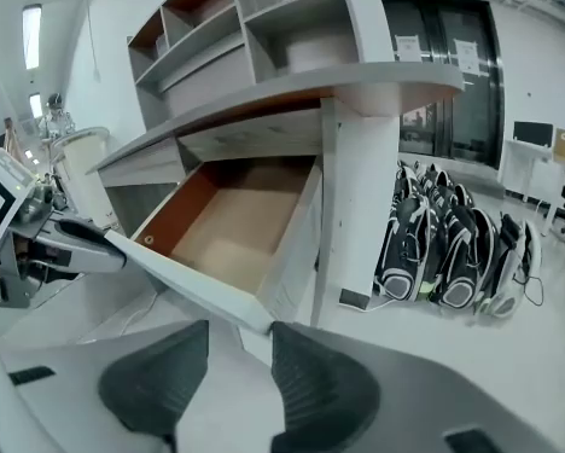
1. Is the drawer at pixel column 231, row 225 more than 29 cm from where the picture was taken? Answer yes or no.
No.
